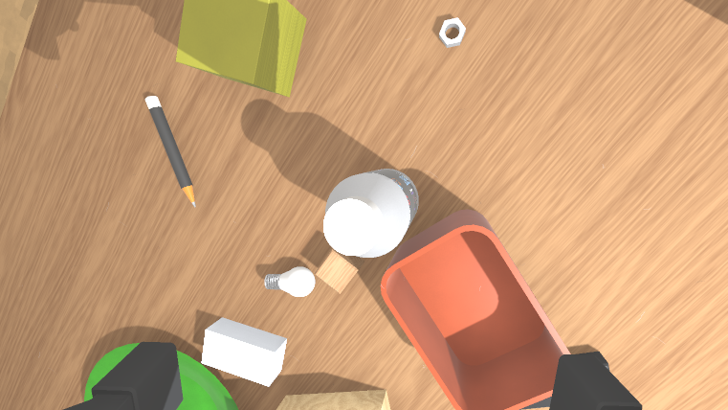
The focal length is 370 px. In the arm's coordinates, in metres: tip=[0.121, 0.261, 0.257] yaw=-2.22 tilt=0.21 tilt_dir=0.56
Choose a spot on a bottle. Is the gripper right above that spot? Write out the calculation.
Bottle: at (370, 213)
Where the gripper would land: (423, 223)
Gap right in the picture ≈ -0.020 m
Gap up in the picture ≈ 0.025 m
Picture right, in the arm's axes = (cos(yaw), sin(yaw)) = (cos(-2.22), sin(-2.22)) = (-0.605, -0.797)
Picture up, in the arm's axes = (-sin(yaw), cos(yaw)) = (0.797, -0.605)
Move = gap right · picture right + gap up · picture up = -0.020 · (-0.605, -0.797) + 0.025 · (0.797, -0.605) = (0.032, 0.001) m
Goal = tip + move = (0.121, 0.261) + (0.032, 0.001) = (0.153, 0.262) m
Length of the move = √(0.032² + 0.001²) = 0.032 m
Lined up (within 0.02 m)? 0.032 ≥ 0.02, so no
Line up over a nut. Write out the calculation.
Nut: at (449, 25)
Where the gripper would land: (423, 223)
Gap right in the picture ≈ 0.011 m
Gap up in the picture ≈ 0.145 m
Picture right, in the arm's axes = (cos(yaw), sin(yaw)) = (cos(-2.22), sin(-2.22)) = (-0.605, -0.797)
Picture up, in the arm's axes = (-sin(yaw), cos(yaw)) = (0.797, -0.605)
Move = gap right · picture right + gap up · picture up = 0.011 · (-0.605, -0.797) + 0.145 · (0.797, -0.605) = (0.109, -0.096) m
Goal = tip + move = (0.121, 0.261) + (0.109, -0.096) = (0.230, 0.165) m
Length of the move = √(0.109² + (-0.096)²) = 0.145 m
Already lined up (within 0.02 m)? 0.145 ≥ 0.02, so no
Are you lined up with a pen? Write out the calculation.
Pen: at (170, 147)
Where the gripper would land: (423, 223)
Gap right in the picture ≈ -0.222 m
Gap up in the picture ≈ 0.055 m
Picture right, in the arm's axes = (cos(yaw), sin(yaw)) = (cos(-2.22), sin(-2.22)) = (-0.605, -0.797)
Picture up, in the arm's axes = (-sin(yaw), cos(yaw)) = (0.797, -0.605)
Move = gap right · picture right + gap up · picture up = -0.222 · (-0.605, -0.797) + 0.055 · (0.797, -0.605) = (0.178, 0.144) m
Goal = tip + move = (0.121, 0.261) + (0.178, 0.144) = (0.299, 0.405) m
Length of the move = √(0.178² + 0.144²) = 0.229 m
Lined up (within 0.02 m)? 0.229 ≥ 0.02, so no
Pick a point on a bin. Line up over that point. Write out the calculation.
Bin: at (473, 317)
Where the gripper would land: (423, 223)
Gap right in the picture ≈ 0.045 m
Gap up in the picture ≈ -0.075 m
Picture right, in the arm's axes = (cos(yaw), sin(yaw)) = (cos(-2.22), sin(-2.22)) = (-0.605, -0.797)
Picture up, in the arm's axes = (-sin(yaw), cos(yaw)) = (0.797, -0.605)
Move = gap right · picture right + gap up · picture up = 0.045 · (-0.605, -0.797) + (-0.075) · (0.797, -0.605) = (-0.087, 0.010) m
Goal = tip + move = (0.121, 0.261) + (-0.087, 0.010) = (0.034, 0.271) m
Length of the move = √((-0.087)² + 0.010²) = 0.088 m
Already lined up (within 0.02 m)? 0.088 ≥ 0.02, so no
